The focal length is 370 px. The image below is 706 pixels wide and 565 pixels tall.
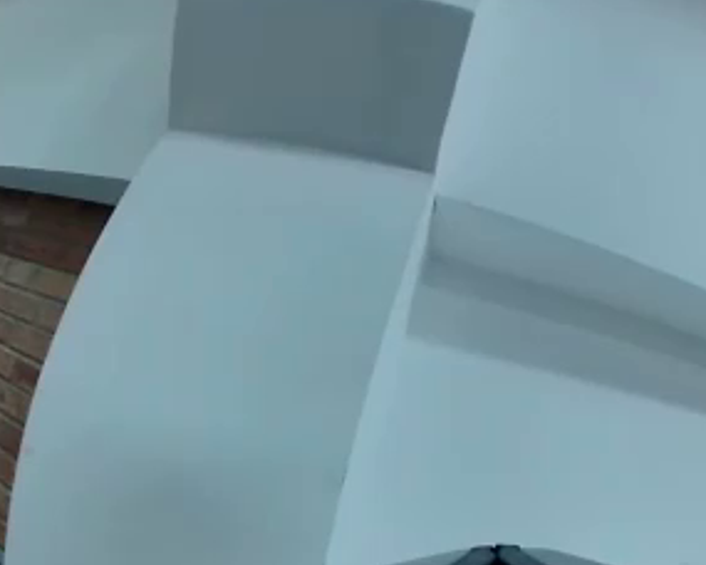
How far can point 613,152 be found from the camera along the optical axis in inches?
19.91

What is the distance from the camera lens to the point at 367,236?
43.0 cm

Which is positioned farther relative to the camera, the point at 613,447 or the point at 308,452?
the point at 613,447

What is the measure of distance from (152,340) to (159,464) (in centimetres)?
12.8

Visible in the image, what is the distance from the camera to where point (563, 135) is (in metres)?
0.52

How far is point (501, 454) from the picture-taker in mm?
458

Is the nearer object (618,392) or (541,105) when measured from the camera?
(618,392)

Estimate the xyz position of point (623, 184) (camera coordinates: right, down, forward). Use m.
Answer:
(0.392, -0.171, 0.476)

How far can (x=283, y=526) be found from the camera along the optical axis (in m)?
0.31

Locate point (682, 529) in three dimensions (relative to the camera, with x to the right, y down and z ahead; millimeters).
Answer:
(501, 383, 349)

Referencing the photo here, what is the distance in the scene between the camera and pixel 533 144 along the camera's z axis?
20.26 inches

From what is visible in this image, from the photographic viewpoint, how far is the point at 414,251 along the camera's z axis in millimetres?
452

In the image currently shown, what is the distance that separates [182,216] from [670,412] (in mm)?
774

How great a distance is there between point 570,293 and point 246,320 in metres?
0.49

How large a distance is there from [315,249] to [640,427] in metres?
0.55

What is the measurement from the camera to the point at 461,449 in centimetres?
47.1

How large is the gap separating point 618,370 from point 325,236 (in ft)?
1.60

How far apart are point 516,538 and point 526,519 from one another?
3.2 centimetres

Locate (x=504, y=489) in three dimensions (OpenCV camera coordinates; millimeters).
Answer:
(197, 287, 436)

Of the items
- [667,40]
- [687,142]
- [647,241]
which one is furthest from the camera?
[667,40]

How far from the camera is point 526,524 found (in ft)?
1.34

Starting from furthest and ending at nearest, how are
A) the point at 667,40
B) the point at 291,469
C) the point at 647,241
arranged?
1. the point at 667,40
2. the point at 647,241
3. the point at 291,469

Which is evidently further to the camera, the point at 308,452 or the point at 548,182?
the point at 548,182
